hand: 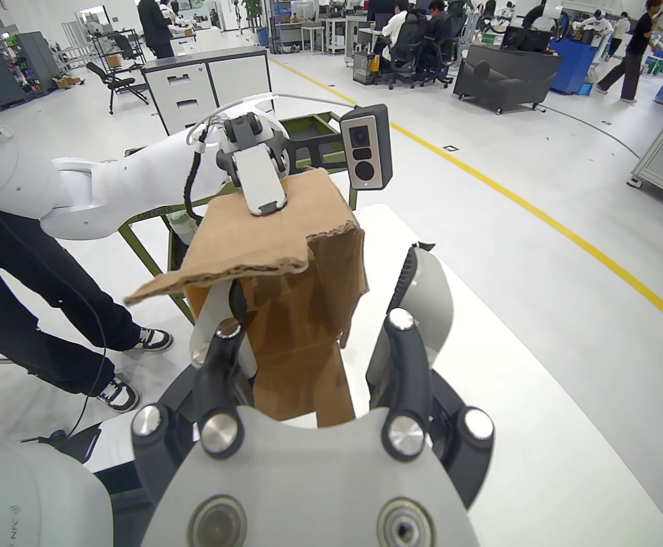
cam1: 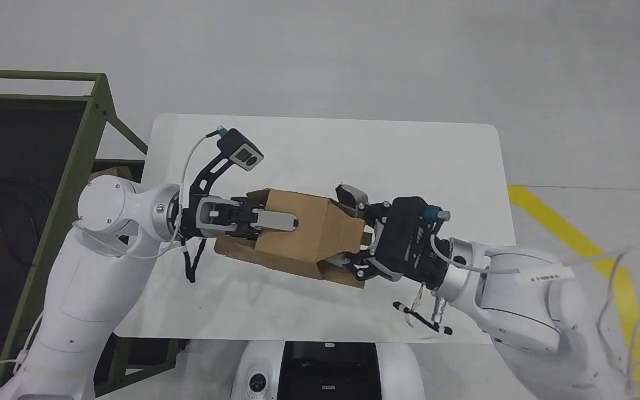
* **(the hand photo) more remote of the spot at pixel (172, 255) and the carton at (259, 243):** the spot at pixel (172, 255)
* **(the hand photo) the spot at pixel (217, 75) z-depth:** 1.33 m
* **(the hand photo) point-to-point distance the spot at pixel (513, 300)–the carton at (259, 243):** 1.57 m
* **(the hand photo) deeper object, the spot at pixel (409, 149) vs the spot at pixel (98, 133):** the spot at pixel (98, 133)
